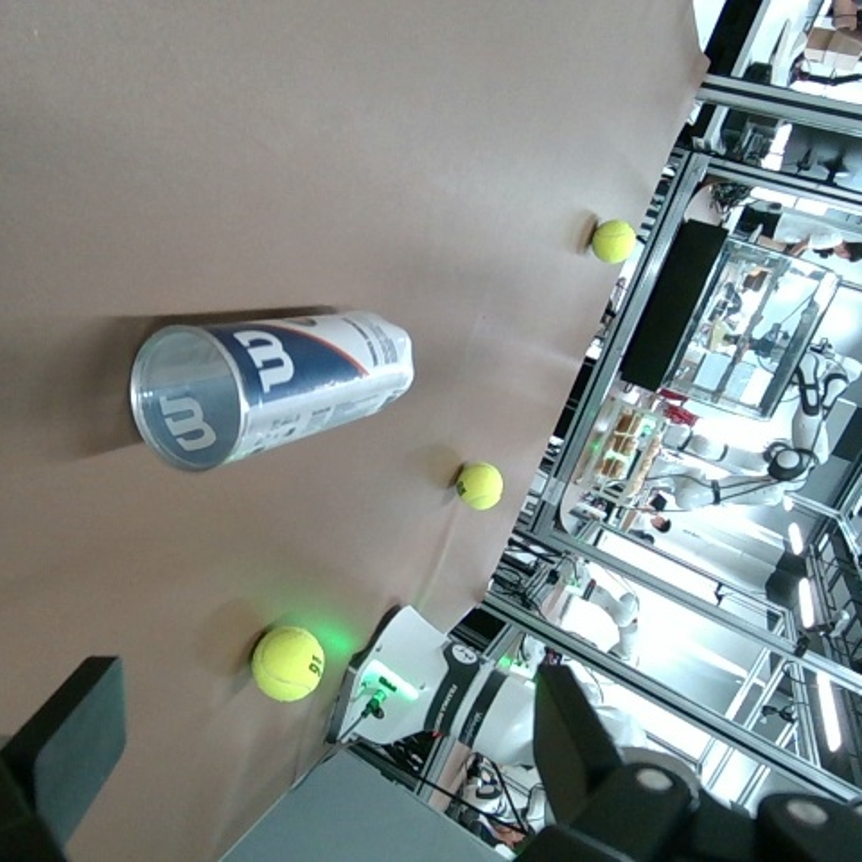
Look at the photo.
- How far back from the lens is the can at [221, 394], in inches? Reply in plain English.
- In camera coordinates, the can at [221, 394] has a depth of 14.3 in.
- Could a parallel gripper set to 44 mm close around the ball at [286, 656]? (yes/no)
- No
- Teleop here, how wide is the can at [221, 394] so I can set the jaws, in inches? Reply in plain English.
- The can at [221, 394] is roughly 2.8 in across.
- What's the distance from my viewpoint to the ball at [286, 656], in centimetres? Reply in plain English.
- The estimated depth of the ball at [286, 656] from the camera is 62.7 cm.
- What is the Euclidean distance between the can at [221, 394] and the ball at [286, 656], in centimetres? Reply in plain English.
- The can at [221, 394] and the ball at [286, 656] are 34.4 cm apart.
